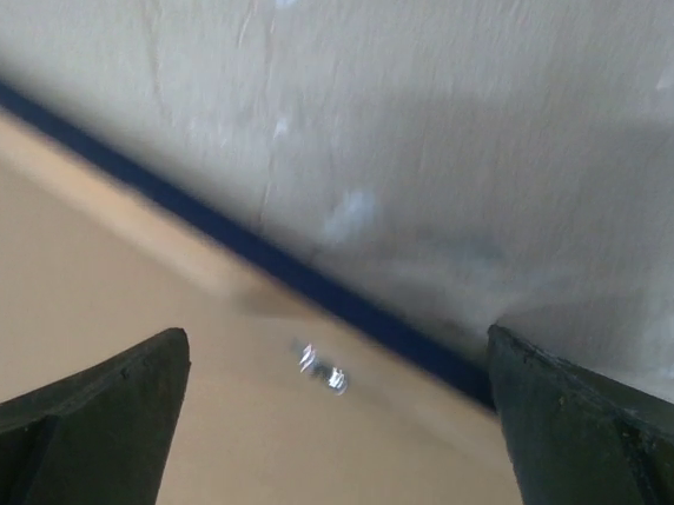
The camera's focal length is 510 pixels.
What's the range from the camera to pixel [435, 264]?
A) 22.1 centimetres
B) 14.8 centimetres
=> B)
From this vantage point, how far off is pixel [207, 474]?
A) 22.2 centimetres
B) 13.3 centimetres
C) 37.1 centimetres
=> A)
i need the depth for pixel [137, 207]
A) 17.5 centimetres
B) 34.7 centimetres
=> A)
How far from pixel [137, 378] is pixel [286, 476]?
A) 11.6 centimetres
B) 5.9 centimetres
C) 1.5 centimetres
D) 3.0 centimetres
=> A)
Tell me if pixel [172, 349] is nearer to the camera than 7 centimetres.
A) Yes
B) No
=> B)
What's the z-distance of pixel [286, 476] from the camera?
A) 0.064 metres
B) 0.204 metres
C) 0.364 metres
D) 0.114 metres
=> B)
